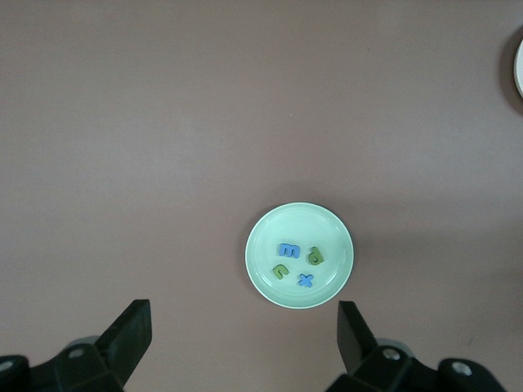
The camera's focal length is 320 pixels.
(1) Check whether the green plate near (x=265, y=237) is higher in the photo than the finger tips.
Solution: Yes.
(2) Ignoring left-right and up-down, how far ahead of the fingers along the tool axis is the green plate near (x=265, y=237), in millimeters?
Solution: About 436 mm.
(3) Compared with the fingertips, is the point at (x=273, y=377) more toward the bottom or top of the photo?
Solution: The point at (x=273, y=377) is closer to the bottom edge than the fingertips.
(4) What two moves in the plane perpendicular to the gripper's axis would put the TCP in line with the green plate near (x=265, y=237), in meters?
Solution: It's 0.011 m to the right and 0.048 m down in the gripper's frame.
